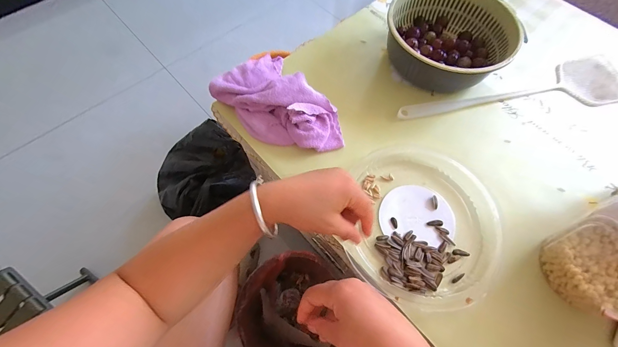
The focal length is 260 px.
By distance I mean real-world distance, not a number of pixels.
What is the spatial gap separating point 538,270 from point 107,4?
2057mm

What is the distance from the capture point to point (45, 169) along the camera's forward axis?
104.8 cm

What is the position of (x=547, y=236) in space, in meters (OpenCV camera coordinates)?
(0.342, 0.090, 0.380)

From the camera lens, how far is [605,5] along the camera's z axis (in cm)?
81.6

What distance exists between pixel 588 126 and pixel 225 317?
70.0cm

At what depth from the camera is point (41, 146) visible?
983 mm

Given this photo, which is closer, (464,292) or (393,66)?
(464,292)

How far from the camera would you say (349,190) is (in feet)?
0.905

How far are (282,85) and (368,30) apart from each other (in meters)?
0.264

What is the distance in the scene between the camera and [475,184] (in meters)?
0.405

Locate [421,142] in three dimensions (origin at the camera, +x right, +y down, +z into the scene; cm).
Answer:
(19.1, -5.3, 45.0)

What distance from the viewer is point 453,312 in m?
0.337

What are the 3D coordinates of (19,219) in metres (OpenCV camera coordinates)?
(-1.156, 0.186, 1.060)

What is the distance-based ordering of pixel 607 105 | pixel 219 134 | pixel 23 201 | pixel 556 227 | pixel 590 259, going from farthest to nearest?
pixel 23 201
pixel 219 134
pixel 607 105
pixel 556 227
pixel 590 259

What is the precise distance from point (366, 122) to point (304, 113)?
0.119 m

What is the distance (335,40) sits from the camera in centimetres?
54.4

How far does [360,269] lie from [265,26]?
150.2 centimetres

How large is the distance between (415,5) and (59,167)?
4.554 feet

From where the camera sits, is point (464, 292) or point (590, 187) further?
point (590, 187)

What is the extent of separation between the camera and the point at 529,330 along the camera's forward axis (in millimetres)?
348

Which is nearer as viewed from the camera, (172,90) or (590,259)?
(590,259)

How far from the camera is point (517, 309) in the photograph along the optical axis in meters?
0.354

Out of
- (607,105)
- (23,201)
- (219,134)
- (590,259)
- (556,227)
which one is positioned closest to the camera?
(590,259)
